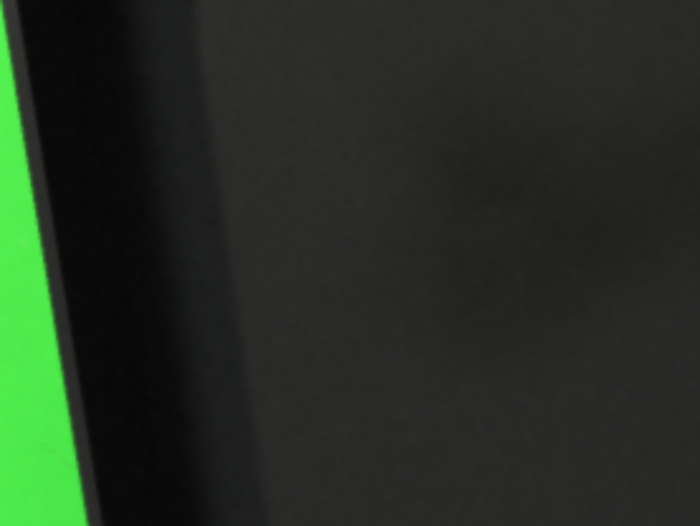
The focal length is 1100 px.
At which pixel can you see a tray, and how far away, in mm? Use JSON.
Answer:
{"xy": [443, 198], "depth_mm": 279}

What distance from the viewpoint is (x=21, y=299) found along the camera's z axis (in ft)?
0.97

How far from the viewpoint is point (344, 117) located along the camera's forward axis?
28.0cm

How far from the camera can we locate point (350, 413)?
288mm

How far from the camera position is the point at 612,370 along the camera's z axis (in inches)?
11.00

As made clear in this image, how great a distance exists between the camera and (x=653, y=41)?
26.9 centimetres

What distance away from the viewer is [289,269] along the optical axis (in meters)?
0.29
